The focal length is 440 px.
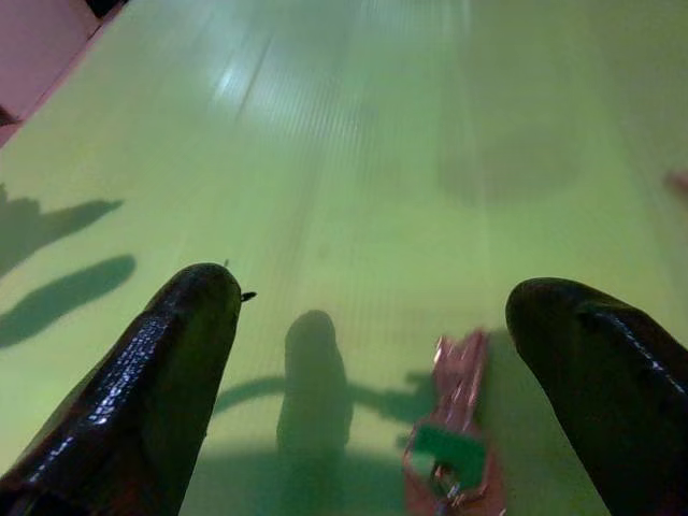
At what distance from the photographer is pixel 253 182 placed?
20.8 cm

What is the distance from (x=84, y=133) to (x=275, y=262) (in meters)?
0.18

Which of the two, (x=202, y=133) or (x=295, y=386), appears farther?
(x=202, y=133)

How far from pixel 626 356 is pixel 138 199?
0.696ft

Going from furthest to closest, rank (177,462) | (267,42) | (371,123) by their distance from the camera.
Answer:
(267,42), (371,123), (177,462)

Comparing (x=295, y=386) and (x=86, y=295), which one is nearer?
(x=295, y=386)

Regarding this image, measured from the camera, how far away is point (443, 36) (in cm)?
25.8

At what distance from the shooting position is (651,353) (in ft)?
0.21

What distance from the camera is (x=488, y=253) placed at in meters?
0.15

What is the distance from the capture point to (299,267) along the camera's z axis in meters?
0.17

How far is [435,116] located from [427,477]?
16.2 centimetres

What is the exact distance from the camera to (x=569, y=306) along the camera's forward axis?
0.08m

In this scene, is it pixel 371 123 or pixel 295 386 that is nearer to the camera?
pixel 295 386

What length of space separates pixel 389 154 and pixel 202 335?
5.69 inches

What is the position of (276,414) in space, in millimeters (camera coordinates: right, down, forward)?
(-19, 50, 133)

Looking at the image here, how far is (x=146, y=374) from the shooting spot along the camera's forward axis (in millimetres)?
63

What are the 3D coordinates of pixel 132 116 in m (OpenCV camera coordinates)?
(-0.130, -0.086, 0.274)

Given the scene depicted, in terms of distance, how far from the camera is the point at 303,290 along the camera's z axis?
0.16 m

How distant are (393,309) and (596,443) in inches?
3.09

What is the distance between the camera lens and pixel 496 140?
0.19 meters

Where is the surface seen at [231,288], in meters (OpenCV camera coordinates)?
(-0.025, 0.008, 0.099)

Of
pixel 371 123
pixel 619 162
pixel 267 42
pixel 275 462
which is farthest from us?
pixel 267 42

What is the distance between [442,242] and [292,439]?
0.282 feet
